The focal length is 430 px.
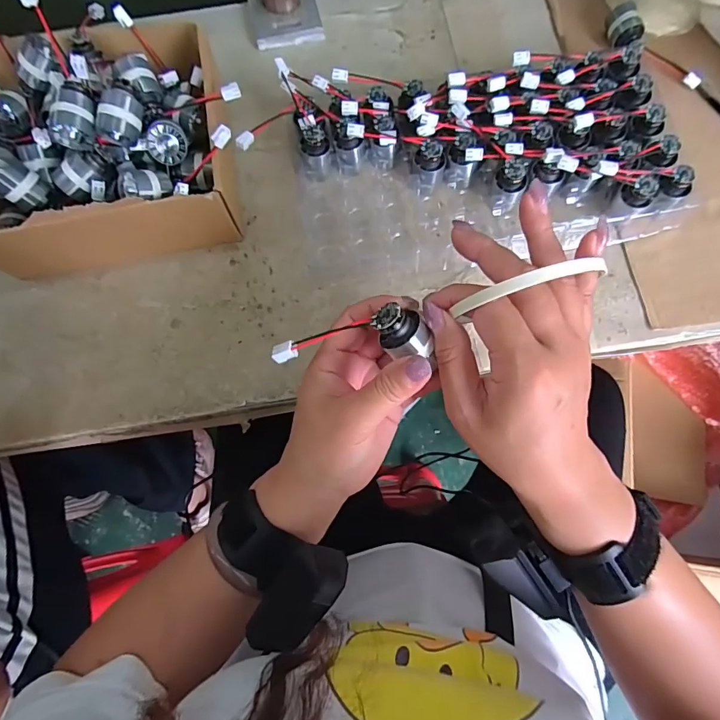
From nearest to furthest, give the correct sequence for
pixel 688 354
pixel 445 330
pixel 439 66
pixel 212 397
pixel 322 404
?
pixel 445 330
pixel 322 404
pixel 212 397
pixel 439 66
pixel 688 354

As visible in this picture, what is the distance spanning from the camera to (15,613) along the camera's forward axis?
456 millimetres

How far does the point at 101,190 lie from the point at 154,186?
0.045 metres

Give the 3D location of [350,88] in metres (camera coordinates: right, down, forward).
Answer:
(-0.008, -0.240, 0.382)

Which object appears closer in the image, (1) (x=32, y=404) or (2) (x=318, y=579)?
(2) (x=318, y=579)

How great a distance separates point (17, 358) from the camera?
14.86 inches

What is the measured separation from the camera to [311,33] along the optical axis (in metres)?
0.451

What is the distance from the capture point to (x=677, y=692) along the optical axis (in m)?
0.236

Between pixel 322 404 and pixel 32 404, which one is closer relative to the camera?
pixel 322 404

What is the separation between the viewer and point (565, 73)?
374mm

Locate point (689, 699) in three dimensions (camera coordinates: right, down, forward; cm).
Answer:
(17.9, 18.4, 23.3)

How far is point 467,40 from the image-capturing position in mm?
446

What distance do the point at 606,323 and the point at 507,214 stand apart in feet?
0.421

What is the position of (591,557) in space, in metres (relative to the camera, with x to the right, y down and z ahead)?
(0.126, 0.107, 0.233)

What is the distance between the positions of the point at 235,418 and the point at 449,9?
47.4 centimetres

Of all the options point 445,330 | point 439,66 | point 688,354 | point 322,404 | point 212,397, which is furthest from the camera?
point 688,354

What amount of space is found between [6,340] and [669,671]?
0.532m

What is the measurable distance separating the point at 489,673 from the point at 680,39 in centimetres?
58.7

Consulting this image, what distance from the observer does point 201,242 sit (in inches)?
15.27

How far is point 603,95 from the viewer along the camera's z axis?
0.369 meters

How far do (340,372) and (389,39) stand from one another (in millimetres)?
391

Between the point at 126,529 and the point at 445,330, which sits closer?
the point at 445,330

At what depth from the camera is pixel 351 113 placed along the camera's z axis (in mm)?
372
